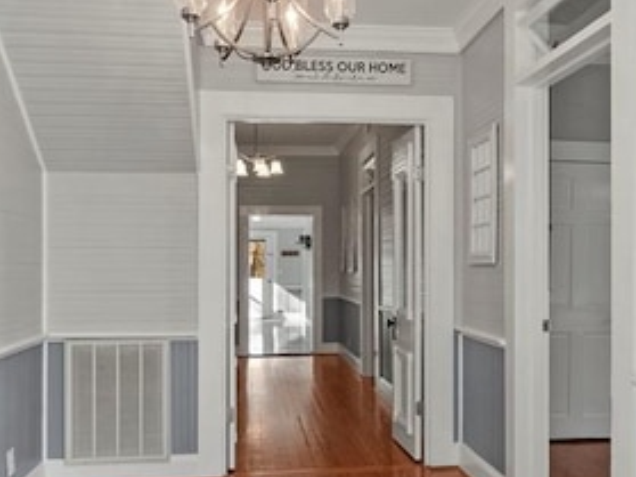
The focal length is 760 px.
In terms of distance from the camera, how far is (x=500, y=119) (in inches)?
148

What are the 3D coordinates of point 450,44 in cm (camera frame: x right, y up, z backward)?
(77, 111, -445)

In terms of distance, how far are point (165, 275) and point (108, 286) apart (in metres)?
0.31

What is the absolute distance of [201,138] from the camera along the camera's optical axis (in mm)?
4275

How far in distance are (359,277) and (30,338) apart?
5.14 m

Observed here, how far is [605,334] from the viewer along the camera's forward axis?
507cm

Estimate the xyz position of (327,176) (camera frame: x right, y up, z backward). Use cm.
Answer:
(13, 80, -1022)

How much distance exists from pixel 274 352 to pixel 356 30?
7168 millimetres

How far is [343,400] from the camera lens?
22.0 feet

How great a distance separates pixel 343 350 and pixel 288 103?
6087 millimetres

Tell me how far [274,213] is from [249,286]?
1.75 meters

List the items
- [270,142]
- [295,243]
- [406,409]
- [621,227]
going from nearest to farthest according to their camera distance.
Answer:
[621,227] < [406,409] < [270,142] < [295,243]

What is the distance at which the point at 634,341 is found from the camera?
2.47m

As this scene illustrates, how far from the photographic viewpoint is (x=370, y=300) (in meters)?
7.82

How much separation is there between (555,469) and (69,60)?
3476 millimetres

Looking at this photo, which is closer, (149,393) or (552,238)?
(149,393)

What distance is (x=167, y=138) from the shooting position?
4.07 meters

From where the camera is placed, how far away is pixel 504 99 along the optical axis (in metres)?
3.64

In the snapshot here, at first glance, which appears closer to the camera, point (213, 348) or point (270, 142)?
point (213, 348)

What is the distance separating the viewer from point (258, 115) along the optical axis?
435 centimetres

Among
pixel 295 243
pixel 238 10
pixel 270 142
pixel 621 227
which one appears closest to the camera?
pixel 621 227

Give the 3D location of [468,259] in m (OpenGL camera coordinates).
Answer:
(0.85, -0.12, -4.25)

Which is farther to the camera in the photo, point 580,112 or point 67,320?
point 580,112
